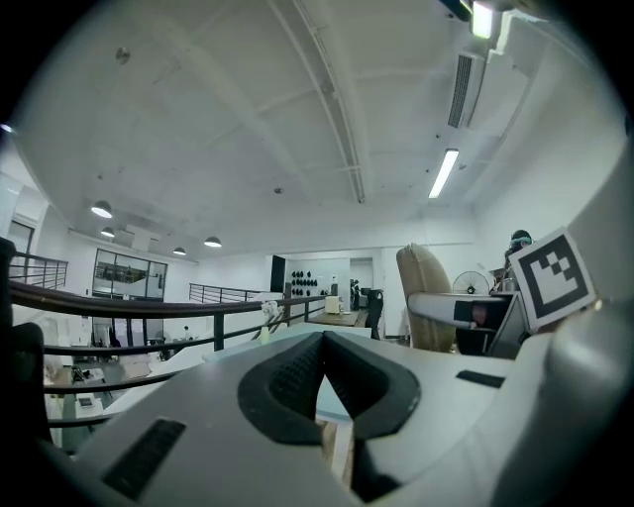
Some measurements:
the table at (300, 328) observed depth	151 centimeters
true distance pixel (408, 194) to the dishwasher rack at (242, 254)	not visible
